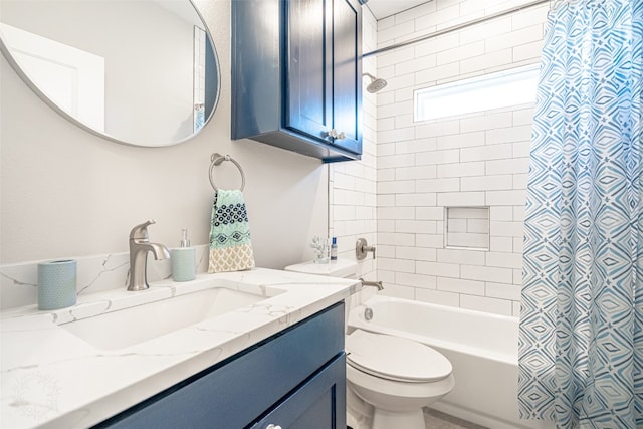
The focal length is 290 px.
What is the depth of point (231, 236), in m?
1.057
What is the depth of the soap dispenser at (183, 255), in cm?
90.8
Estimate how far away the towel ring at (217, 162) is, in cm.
111.2
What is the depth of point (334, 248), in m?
1.603
